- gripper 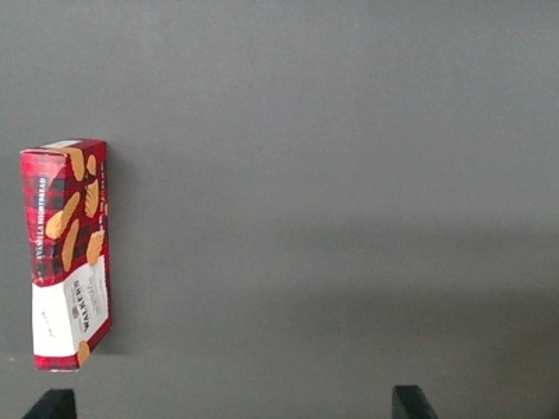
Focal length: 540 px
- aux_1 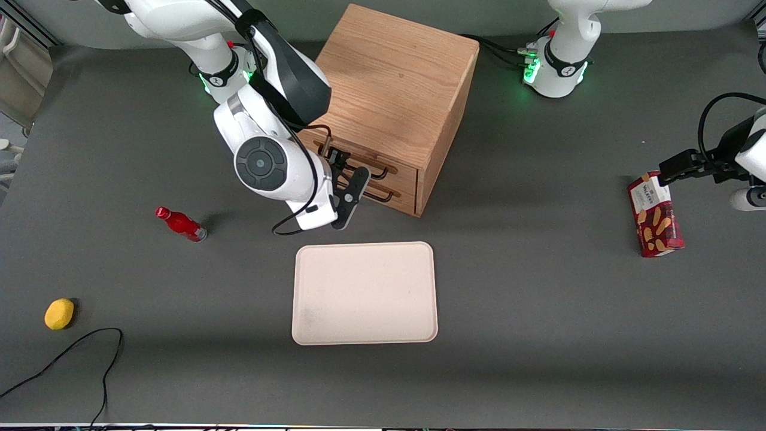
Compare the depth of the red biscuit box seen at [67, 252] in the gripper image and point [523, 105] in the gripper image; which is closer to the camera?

red biscuit box seen at [67, 252] in the gripper image

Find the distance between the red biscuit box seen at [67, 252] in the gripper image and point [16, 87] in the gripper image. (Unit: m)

0.176

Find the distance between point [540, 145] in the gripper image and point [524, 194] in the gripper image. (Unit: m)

0.051

